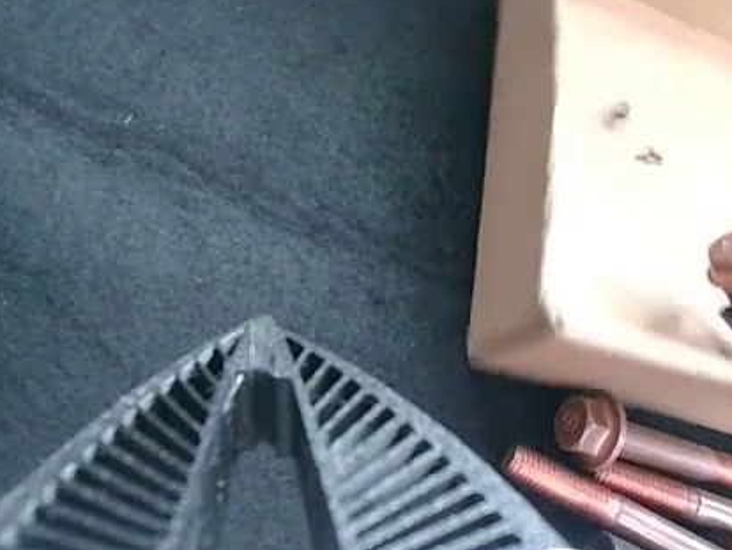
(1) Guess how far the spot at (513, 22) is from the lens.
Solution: 234 millimetres
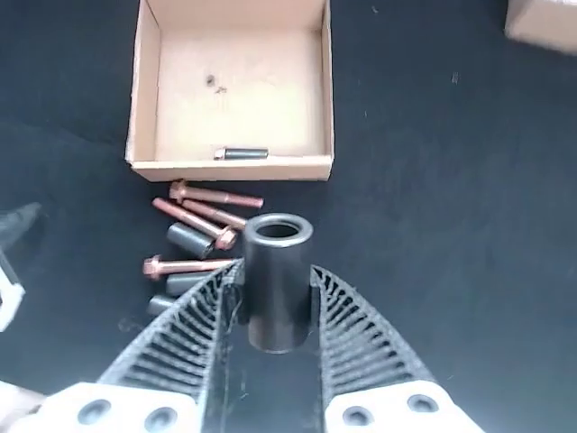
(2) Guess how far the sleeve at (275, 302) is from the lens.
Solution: 119 millimetres
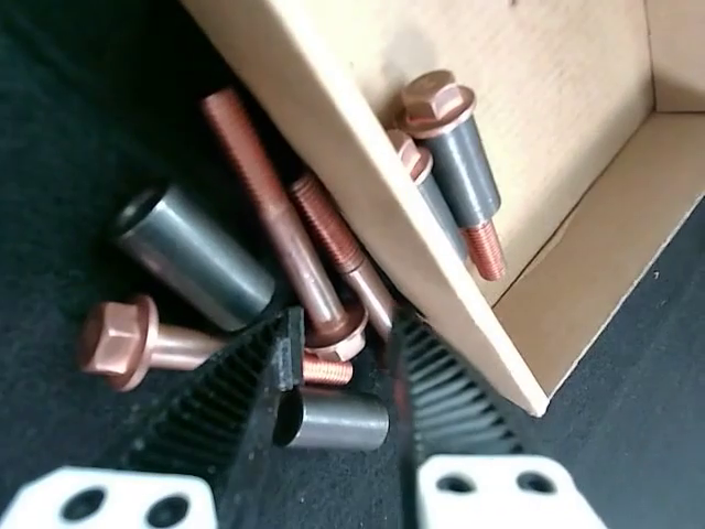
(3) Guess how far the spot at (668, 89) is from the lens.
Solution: 214 millimetres
